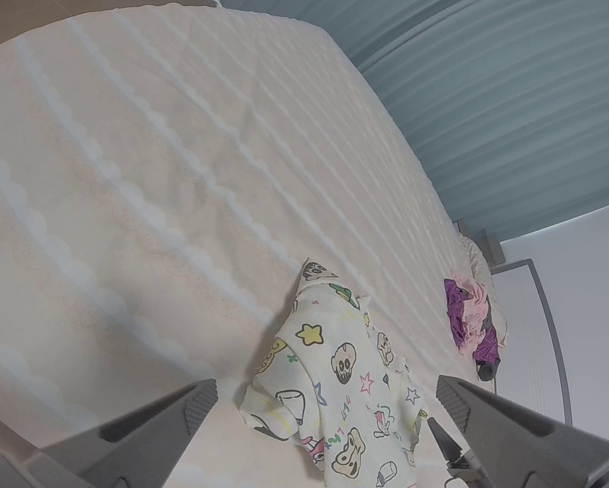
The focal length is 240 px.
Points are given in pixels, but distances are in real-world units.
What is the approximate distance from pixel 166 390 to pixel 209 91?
0.346m

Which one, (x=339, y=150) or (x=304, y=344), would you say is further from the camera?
(x=339, y=150)

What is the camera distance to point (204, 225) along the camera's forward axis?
0.721 ft

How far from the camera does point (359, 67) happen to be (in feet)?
4.044

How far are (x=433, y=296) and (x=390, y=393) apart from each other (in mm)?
442

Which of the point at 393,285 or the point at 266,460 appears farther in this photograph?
the point at 393,285

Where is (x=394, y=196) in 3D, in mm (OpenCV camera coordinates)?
(253, -139, 640)

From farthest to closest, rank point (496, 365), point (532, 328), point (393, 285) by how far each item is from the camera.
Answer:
point (532, 328), point (496, 365), point (393, 285)

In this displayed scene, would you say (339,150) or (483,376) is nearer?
(339,150)

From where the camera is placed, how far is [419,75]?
115.2 cm

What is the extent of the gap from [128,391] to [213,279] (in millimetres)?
115

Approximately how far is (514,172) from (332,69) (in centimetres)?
147.7

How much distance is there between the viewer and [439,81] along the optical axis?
1.126 m

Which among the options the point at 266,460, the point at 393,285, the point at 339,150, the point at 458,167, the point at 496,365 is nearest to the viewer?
the point at 266,460

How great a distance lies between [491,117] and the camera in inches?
44.06

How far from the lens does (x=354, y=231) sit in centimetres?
40.9

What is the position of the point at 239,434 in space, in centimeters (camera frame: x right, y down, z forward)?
(-5.9, 15.9, 15.9)

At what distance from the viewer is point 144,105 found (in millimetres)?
211

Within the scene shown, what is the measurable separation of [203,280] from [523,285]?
6.428ft

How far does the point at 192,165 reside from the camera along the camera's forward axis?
23.2 cm

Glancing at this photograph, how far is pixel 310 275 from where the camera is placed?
0.259 metres

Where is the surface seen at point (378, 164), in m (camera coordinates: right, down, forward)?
(0.210, -0.232, 0.645)

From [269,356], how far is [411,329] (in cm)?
37.6
